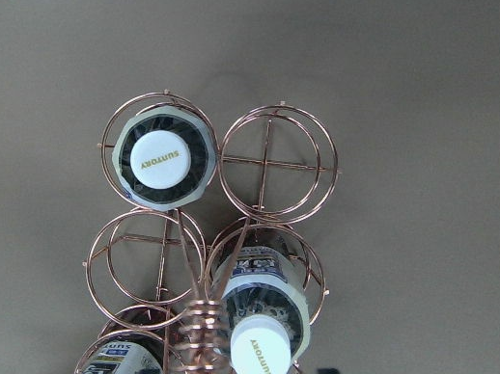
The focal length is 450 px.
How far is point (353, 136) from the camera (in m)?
0.435
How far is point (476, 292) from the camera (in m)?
0.426
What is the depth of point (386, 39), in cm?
43.6
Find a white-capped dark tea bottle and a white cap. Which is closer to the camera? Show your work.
White-capped dark tea bottle: pixel (264, 299), depth: about 27.9 cm
White cap: pixel (260, 339), depth: about 24.6 cm
Compare the depths: 24.6 < 27.9
Answer: white cap
